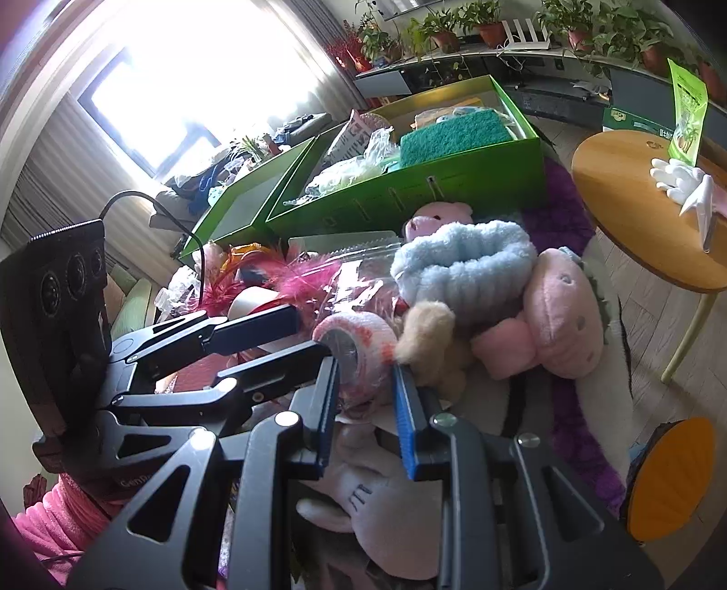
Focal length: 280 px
Q: Q: distance between pixel (216, 440) and pixel (549, 384), in cm?
A: 16.2 centimeters
Q: Please tell me the depth of pixel (216, 440) as seen from the camera. (in cm)
A: 6.3 centimeters
Q: How far would I have to move to get from the pale blue plush at pixel (463, 267) to pixel (149, 299) in a straight line, in cm?
A: 267.5 centimeters
Q: how much behind the pale blue plush at pixel (463, 267) is pixel (276, 85)
(in cm)
A: 177.7 centimeters
Q: What's the depth of pixel (149, 299) in this frame, in cm?
A: 193.5 centimeters
Q: Range to pixel (492, 381), in cm?
A: 14.6 centimeters
